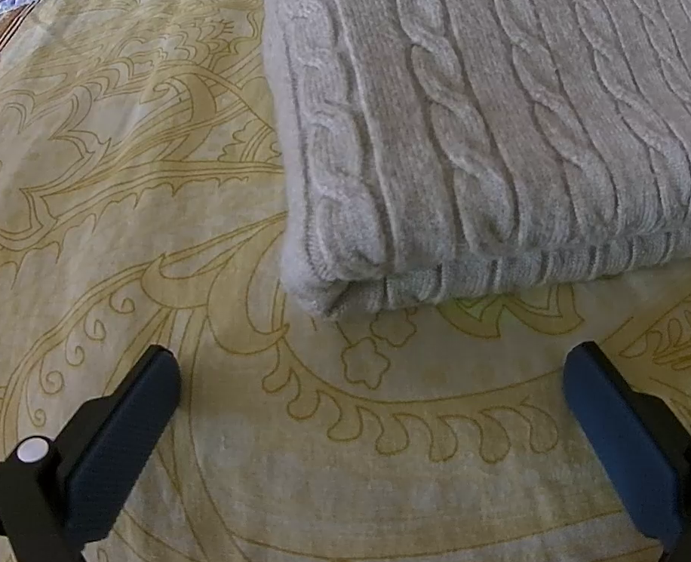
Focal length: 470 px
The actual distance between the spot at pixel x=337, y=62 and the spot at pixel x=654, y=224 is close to 0.088 m.
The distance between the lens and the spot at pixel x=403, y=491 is 0.101 m.
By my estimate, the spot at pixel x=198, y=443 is 0.108 m from the camera.
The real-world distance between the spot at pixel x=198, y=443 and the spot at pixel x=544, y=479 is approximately 0.085 m.
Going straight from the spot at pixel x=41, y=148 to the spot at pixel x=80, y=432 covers 0.139 m.
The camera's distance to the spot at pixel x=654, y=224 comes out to 0.096 m.
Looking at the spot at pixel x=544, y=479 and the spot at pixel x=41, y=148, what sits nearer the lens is the spot at pixel x=544, y=479.
